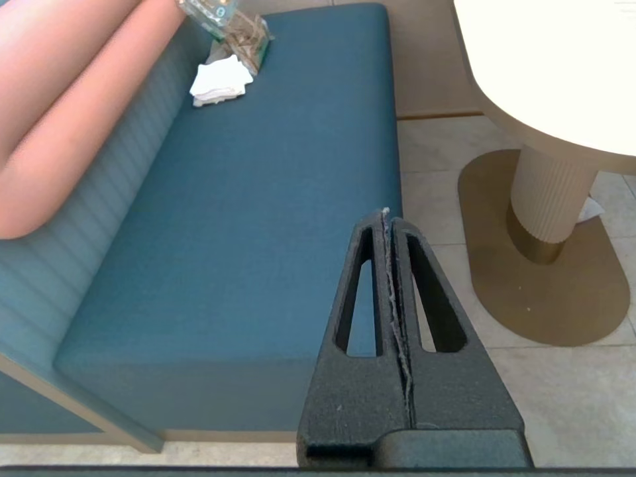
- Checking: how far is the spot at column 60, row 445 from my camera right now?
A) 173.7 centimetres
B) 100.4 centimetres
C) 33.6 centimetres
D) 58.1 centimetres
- B)
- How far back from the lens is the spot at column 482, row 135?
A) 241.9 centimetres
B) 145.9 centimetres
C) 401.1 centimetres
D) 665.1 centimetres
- B)
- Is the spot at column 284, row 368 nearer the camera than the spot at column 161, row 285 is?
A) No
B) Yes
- B)
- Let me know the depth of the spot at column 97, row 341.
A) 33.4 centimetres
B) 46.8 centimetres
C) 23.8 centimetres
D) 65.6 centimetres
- D)
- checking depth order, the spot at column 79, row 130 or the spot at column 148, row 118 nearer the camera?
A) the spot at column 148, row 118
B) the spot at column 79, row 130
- B)
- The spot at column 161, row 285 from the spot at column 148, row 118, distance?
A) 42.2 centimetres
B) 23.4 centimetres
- A)
